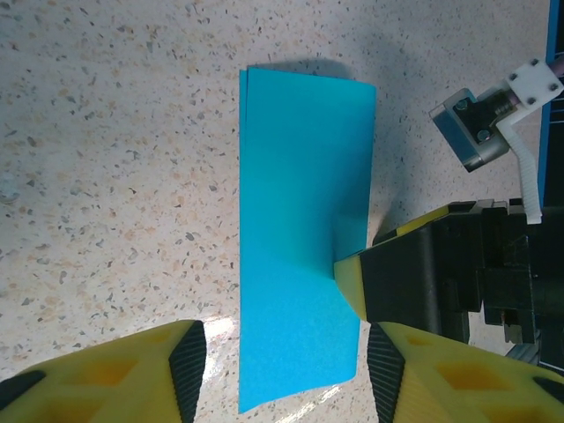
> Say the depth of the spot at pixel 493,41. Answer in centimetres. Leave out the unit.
38.1
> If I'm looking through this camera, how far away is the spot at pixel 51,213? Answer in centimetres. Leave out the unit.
12.9
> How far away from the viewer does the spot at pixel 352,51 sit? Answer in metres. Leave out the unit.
0.231
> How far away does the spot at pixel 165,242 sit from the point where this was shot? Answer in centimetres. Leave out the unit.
15.9
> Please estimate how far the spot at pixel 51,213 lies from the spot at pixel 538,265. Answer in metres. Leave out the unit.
0.212
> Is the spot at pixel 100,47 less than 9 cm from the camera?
No
